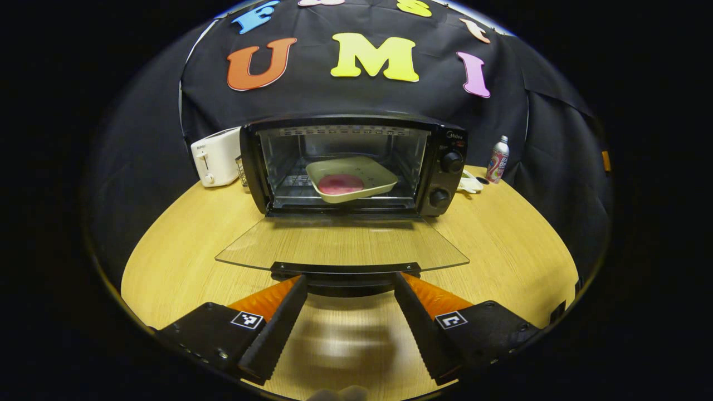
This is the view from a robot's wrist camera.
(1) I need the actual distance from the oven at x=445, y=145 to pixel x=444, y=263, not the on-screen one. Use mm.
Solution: Roughly 210mm in a straight line.
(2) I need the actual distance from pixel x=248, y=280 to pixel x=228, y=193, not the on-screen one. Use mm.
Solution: Roughly 322mm in a straight line.
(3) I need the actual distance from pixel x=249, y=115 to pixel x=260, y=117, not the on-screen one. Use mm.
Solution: Roughly 56mm in a straight line.
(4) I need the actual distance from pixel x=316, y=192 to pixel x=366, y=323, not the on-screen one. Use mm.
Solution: Roughly 258mm in a straight line.
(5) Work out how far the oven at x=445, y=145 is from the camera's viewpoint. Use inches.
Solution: Looks like 9.0in.
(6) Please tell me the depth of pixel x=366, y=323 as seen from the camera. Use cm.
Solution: Maybe 17.0cm.
